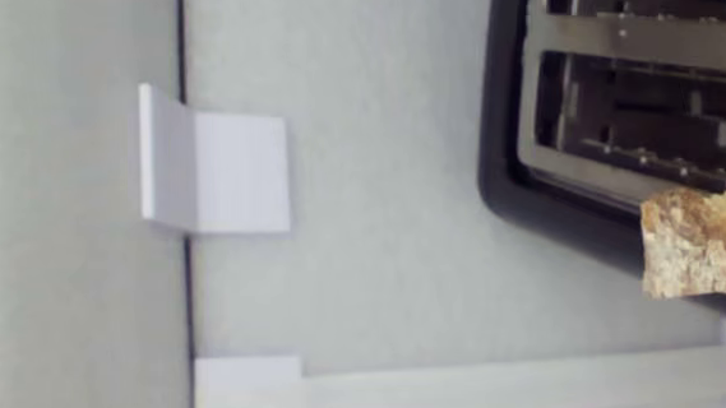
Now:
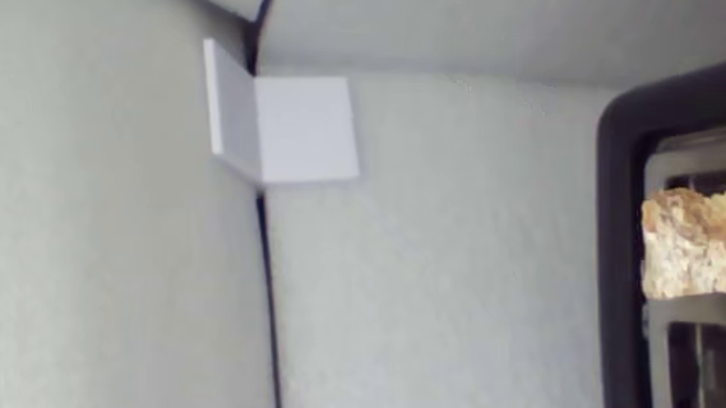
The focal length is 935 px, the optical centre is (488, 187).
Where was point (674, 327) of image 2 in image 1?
[547, 55]
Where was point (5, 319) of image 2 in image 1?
out of view
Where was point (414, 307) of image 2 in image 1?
[318, 15]
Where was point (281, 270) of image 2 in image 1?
out of view
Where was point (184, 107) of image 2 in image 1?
out of view
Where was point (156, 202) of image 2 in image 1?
out of view
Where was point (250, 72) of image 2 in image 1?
out of view
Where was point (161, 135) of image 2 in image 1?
out of view
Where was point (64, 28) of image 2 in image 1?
out of view
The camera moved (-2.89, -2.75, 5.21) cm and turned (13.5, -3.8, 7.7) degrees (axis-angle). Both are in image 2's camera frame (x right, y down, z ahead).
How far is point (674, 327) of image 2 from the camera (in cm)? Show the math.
Match in image 1: (547, 55)
Lens distortion: small
Without the rotation = (547, 55) rotated by (-13.5, 3.8, -7.7) degrees = (606, 265)
Parallax in x = 606 − 674 = -68 px
Pixels from centre = 606 − 488 = 118 px
Depth = (focal length × move right − pixels from centre × move ahead) / parallax = (935 × (-2.89) − 118 × 5.21) / (-68) = (-2702.15 − 614.78) / (-68) = -3316.93 / (-68) = 48.8 cm
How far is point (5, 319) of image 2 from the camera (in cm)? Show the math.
Match in image 1: out of view, so can't triangulate
Estimated depth ≈ 39.4 cm
